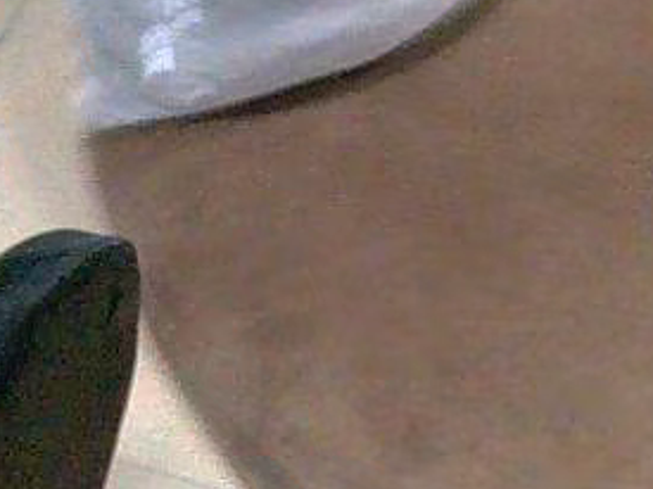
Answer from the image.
1. distance camera the spot at pixel (103, 100)
I need it in centimeters.
about 49.7 cm
2. distance camera the spot at pixel (528, 483)
I need it in centimeters.
about 42.2 cm
3. distance camera the spot at pixel (487, 312)
I need it in centimeters.
about 44.2 cm
4. distance camera the spot at pixel (599, 392)
I need it in centimeters.
about 42.6 cm
